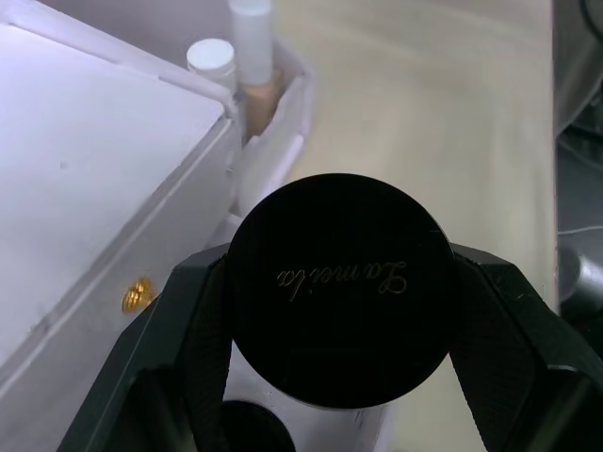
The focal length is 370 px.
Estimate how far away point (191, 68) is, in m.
0.181
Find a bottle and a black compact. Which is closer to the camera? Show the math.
Bottle: pixel (262, 84), depth ≈ 23.2 cm
Black compact: pixel (342, 287), depth ≈ 7.9 cm
Depths: 7.9 < 23.2
Closer: black compact
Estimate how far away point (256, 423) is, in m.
0.153
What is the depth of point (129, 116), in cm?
14.4
